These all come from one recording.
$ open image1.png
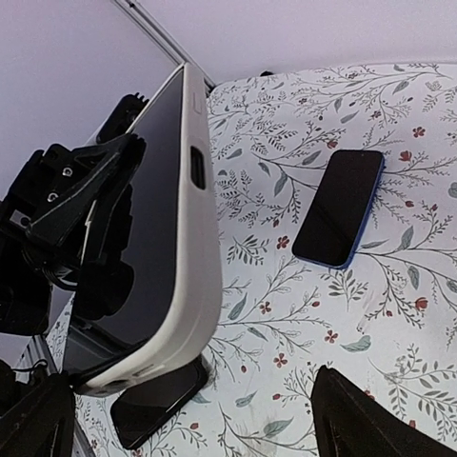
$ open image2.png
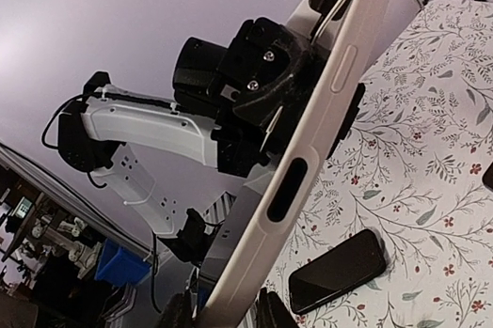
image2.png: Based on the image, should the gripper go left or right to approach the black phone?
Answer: right
